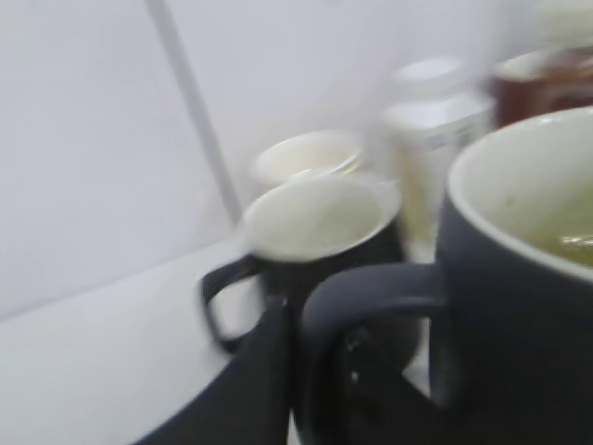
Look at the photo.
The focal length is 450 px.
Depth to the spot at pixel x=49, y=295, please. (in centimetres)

Somewhere near 35.5 centimetres.

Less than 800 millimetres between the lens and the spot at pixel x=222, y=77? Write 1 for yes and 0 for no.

1

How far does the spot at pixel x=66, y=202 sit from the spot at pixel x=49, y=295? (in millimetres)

Close to 80 millimetres.

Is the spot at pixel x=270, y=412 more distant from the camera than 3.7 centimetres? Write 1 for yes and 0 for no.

1

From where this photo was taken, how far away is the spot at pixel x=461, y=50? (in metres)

The spot at pixel x=461, y=50 sits about 0.398 metres away.

